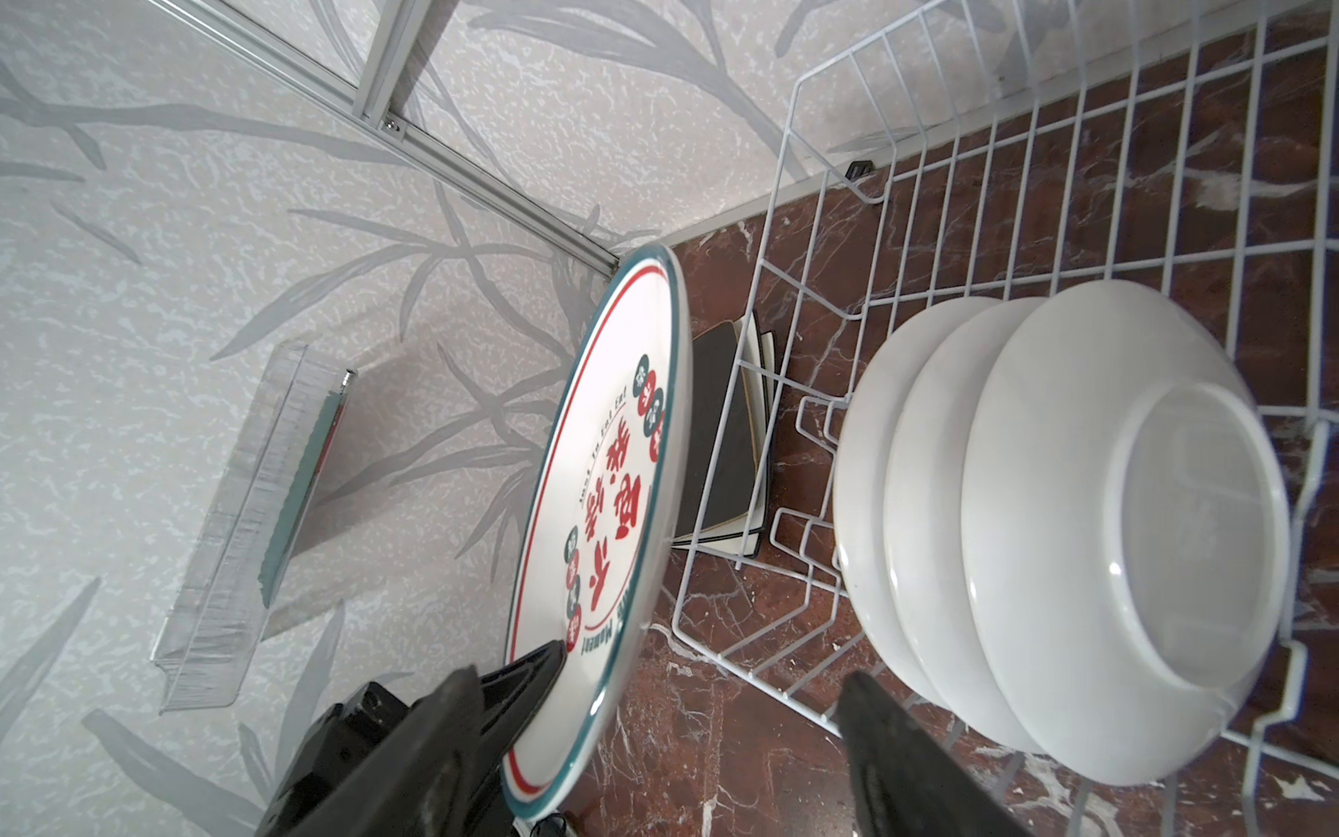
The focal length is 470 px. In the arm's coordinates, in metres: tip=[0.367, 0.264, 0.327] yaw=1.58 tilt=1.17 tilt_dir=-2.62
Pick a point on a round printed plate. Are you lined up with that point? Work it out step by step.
Round printed plate: pixel (611, 478)
Going straight down, the gripper lands at: (948, 680)
Gap right in the picture ~ -0.076 m
Gap up in the picture ~ 0.075 m
Picture right, in the arm's axes = (cos(yaw), sin(yaw)) = (cos(1.58), sin(1.58)) = (-0.009, 1.000)
Picture up, in the arm's axes = (-sin(yaw), cos(yaw)) = (-1.000, -0.009)
Move = gap right * picture right + gap up * picture up = -0.076 * (-0.009, 1.000) + 0.075 * (-1.000, -0.009) = (-0.074, -0.077) m
New position = tip + move = (0.367, 0.264) + (-0.074, -0.077) = (0.293, 0.187) m
Distance to move = sqrt((-0.074)**2 + (-0.077)**2) = 0.107 m
Lined up (within 0.02 m)? 0.107 >= 0.02, so no
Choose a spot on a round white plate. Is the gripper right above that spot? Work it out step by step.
Round white plate: pixel (1127, 503)
Going straight down, the gripper lands at: (948, 680)
Gap right in the picture ~ 0.072 m
Gap up in the picture ~ 0.053 m
Picture right, in the arm's axes = (cos(yaw), sin(yaw)) = (cos(1.58), sin(1.58)) = (-0.009, 1.000)
Picture up, in the arm's axes = (-sin(yaw), cos(yaw)) = (-1.000, -0.009)
Move = gap right * picture right + gap up * picture up = 0.072 * (-0.009, 1.000) + 0.053 * (-1.000, -0.009) = (-0.054, 0.072) m
New position = tip + move = (0.367, 0.264) + (-0.054, 0.072) = (0.313, 0.336) m
Distance to move = sqrt((-0.054)**2 + 0.072**2) = 0.090 m
Lined up (within 0.02 m)? 0.090 >= 0.02, so no
